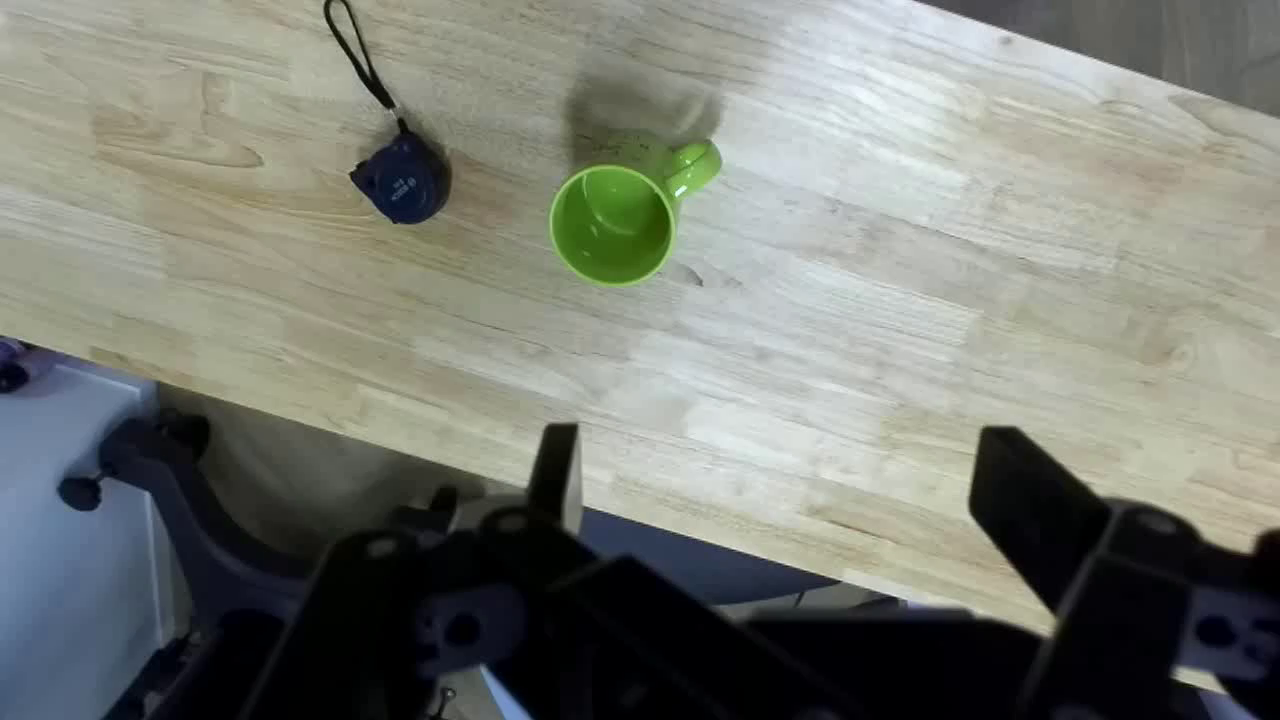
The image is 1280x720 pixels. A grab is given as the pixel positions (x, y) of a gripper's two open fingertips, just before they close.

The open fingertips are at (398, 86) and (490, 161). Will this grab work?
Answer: No

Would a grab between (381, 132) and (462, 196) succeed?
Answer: Yes

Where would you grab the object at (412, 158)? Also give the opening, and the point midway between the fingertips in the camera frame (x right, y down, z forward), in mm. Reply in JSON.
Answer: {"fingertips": [[378, 133], [448, 218]], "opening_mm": 81, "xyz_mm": [-181, -148, 581]}

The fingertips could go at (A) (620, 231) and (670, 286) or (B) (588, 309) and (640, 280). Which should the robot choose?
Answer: A

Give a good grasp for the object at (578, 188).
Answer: [[596, 141], [684, 239]]

